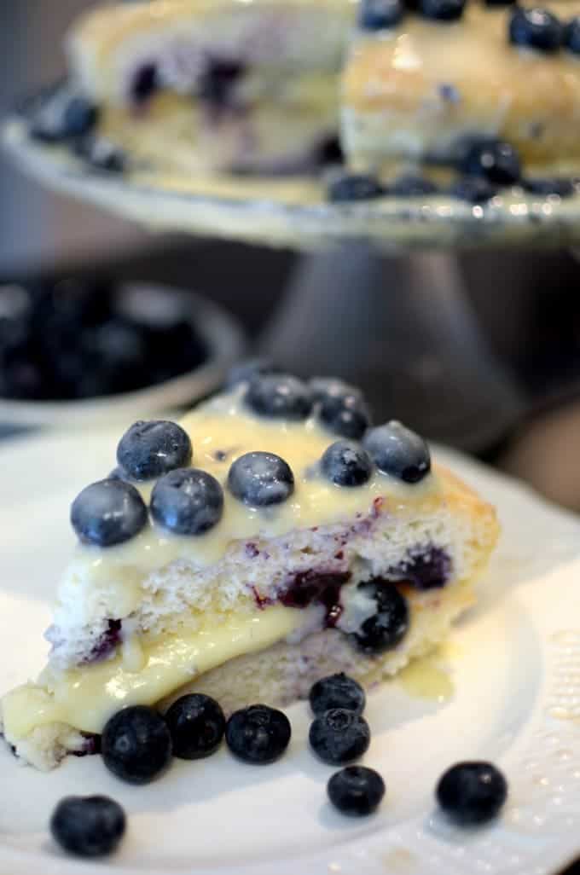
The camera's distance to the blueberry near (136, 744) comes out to 34 cm.
